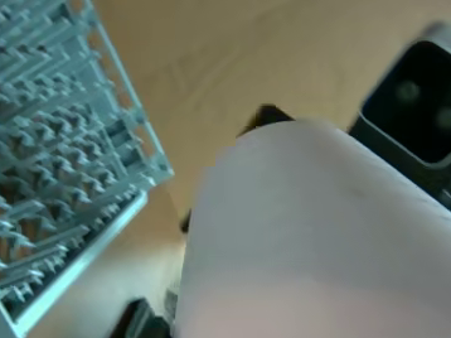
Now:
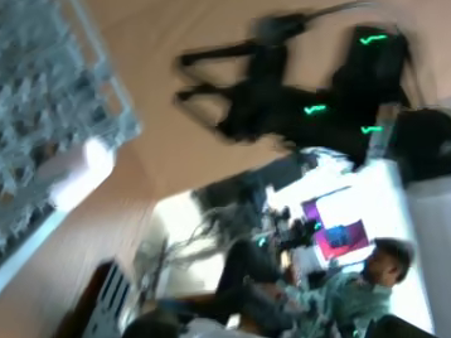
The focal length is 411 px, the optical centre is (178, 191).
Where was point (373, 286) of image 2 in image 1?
hidden
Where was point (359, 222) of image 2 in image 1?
hidden
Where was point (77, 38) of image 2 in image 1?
[115, 85]
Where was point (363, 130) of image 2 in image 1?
moved
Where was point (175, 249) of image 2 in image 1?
hidden
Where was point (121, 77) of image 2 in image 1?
[151, 122]
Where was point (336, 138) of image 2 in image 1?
moved
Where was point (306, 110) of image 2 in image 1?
moved
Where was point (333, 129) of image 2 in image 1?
moved
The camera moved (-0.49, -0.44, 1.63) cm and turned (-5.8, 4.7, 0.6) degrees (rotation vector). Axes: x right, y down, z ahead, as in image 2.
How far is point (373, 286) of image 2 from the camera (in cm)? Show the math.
Match in image 1: hidden, so can't triangulate
Depth by eye ≈ 168.4 cm
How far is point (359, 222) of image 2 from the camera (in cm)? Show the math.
Match in image 1: hidden, so can't triangulate
Depth by eye ≈ 299.9 cm
